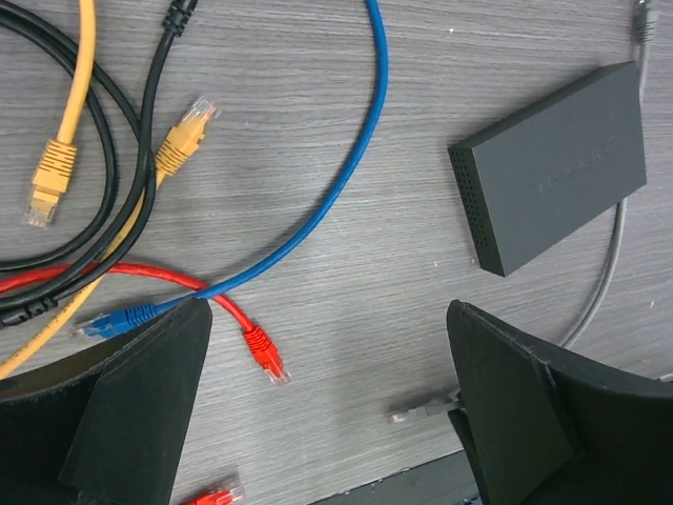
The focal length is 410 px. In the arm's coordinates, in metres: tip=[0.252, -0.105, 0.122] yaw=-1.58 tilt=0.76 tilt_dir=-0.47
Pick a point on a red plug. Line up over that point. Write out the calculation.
Red plug: at (265, 351)
Spot straight below the gripper: (259, 249)
Gap right in the image ≈ 0.000 m
Gap up in the image ≈ -0.062 m
Image right, in the arm's axes = (cos(yaw), sin(yaw)) = (cos(-1.58), sin(-1.58)) = (-0.009, -1.000)
Image up, in the arm's axes = (-sin(yaw), cos(yaw)) = (1.000, -0.009)
Move = gap right × image right + gap up × image up = 0.000 × (-0.009, -1.000) + (-0.062) × (1.000, -0.009) = (-0.062, 0.001) m
New position = tip + move = (0.252, -0.105) + (-0.062, 0.001) = (0.190, -0.104) m
Distance to move = √((-0.062)² + 0.001²) = 0.062 m
Lined up already (within 0.02 m)? 0.062 ≥ 0.02, so no
